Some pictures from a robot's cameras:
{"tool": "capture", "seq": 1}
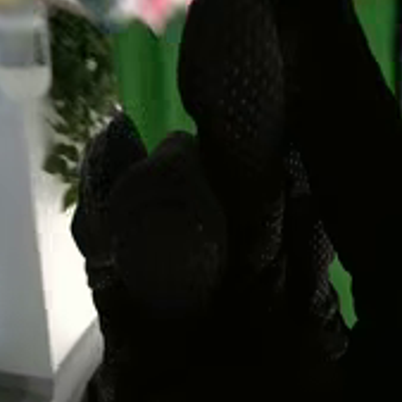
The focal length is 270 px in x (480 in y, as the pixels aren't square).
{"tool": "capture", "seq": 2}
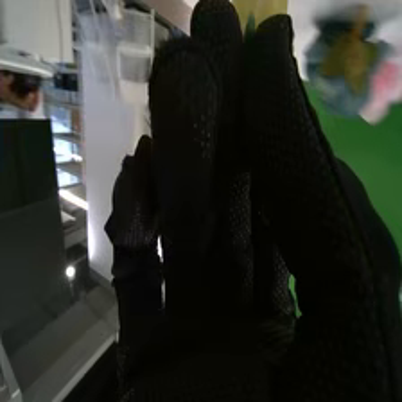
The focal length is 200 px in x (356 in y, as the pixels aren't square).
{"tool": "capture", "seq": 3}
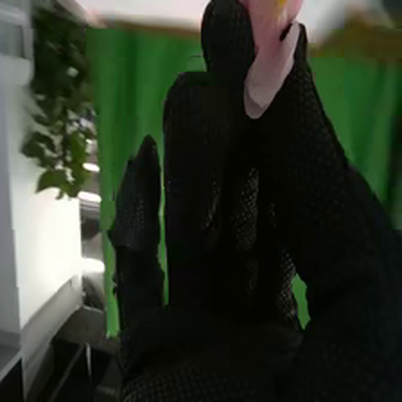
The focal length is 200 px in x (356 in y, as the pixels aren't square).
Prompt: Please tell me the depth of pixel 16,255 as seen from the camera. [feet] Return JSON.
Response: {"answer_ft": 7.5}

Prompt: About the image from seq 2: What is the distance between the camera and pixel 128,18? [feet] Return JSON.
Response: {"answer_ft": 8.0}

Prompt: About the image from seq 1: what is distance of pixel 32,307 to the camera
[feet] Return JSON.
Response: {"answer_ft": 9.5}

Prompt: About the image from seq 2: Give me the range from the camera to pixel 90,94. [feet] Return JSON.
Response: {"answer_ft": 9.5}

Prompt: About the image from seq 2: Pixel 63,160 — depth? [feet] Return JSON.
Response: {"answer_ft": 13.6}

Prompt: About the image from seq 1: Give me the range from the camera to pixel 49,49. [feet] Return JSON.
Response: {"answer_ft": 8.8}

